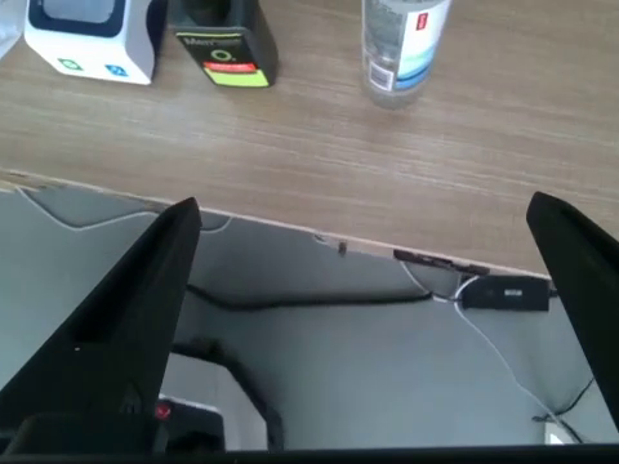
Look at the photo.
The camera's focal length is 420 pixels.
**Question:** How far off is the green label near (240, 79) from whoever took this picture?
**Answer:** 37.6 centimeters

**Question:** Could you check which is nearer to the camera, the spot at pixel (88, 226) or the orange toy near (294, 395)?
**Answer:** not found

